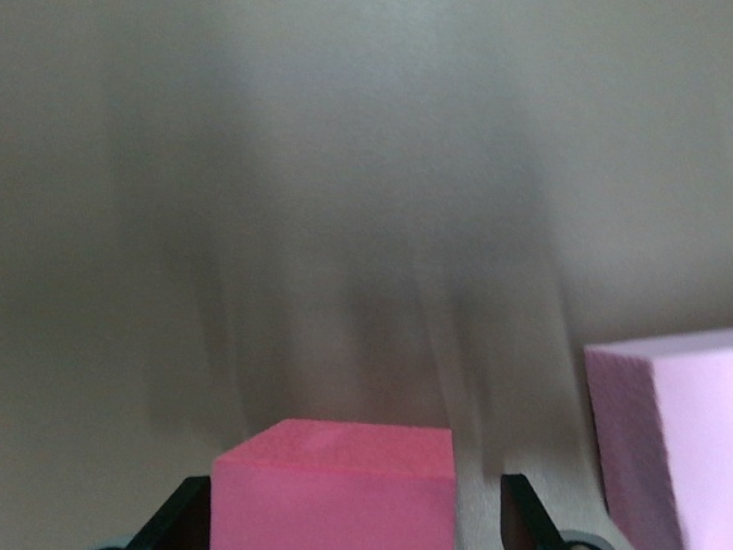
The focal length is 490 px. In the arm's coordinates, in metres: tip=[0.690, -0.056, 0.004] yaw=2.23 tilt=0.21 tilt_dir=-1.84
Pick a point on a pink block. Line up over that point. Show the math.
Pink block: at (332, 514)
Spot straight below the gripper: (358, 482)
Offset right in the image ≈ 0.003 m
Offset up in the image ≈ 0.009 m (as if seen from straight overhead; perspective puts the point's pixel below the landing spot)
Image right, in the arm's axes = (cos(yaw), sin(yaw)) = (cos(2.23), sin(2.23)) = (-0.612, 0.790)
Image up, in the arm's axes = (-sin(yaw), cos(yaw)) = (-0.790, -0.612)
Move = offset right × image right + offset up × image up = 0.003 × (-0.612, 0.790) + 0.009 × (-0.790, -0.612) = (-0.009, -0.003) m
Goal = tip + move = (0.690, -0.056) + (-0.009, -0.003) = (0.681, -0.059) m
Length of the move = √((-0.009)² + (-0.003)²) = 0.009 m
Lined up to begin with (within 0.02 m)? 0.009 < 0.02, so yes
